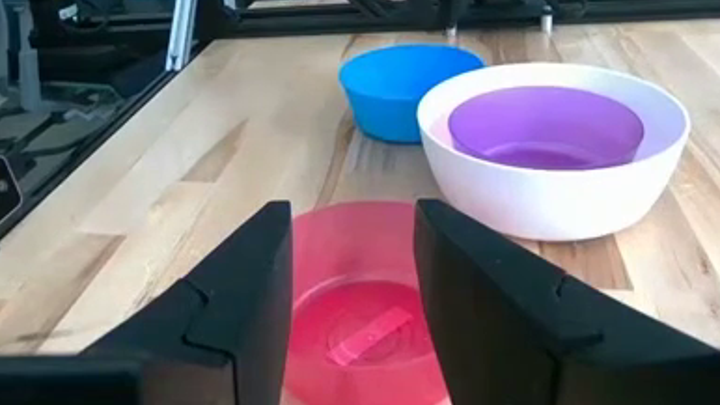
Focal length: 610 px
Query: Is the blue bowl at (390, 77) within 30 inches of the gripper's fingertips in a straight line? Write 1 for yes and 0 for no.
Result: 1
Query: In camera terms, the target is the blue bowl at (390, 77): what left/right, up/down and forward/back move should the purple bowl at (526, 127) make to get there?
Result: 3.4 inches left / 1.7 inches up / 3.8 inches forward
